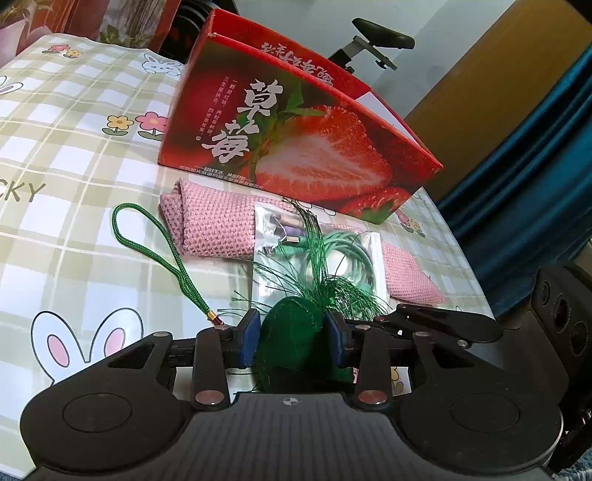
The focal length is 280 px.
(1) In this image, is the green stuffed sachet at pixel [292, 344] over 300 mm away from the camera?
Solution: No.
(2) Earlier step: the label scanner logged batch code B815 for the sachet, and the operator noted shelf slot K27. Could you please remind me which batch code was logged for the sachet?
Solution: The batch code logged for the sachet was B815.
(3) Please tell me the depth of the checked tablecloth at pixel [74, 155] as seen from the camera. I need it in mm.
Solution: 174
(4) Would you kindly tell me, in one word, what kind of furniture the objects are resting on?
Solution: Table
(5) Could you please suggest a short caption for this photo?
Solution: Robot gripper holding a green tasselled item
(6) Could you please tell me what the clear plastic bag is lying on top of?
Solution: A pink textured cloth
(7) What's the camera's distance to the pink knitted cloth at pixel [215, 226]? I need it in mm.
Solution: 188
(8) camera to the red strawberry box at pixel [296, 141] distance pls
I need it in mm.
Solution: 237
